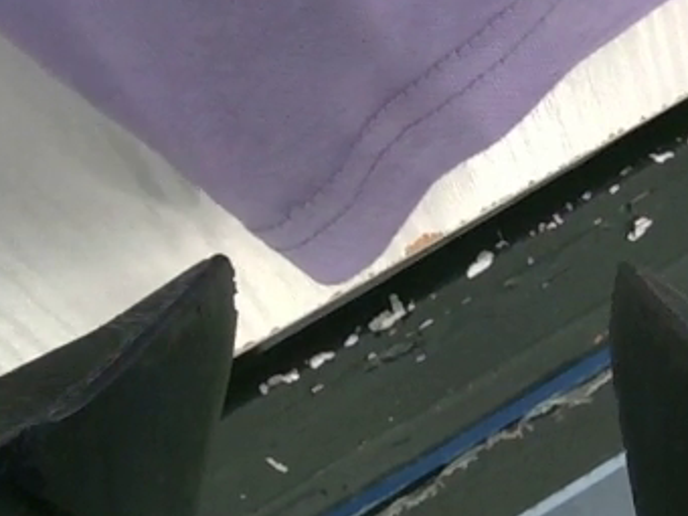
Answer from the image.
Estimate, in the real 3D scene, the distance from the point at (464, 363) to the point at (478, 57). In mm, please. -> 94 millimetres
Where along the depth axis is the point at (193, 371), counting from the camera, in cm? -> 12.5 centimetres
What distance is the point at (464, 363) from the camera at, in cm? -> 22.0 centimetres
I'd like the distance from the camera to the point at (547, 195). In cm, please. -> 18.9 centimetres
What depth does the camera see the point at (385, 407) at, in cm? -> 22.1 centimetres
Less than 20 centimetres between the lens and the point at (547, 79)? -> yes
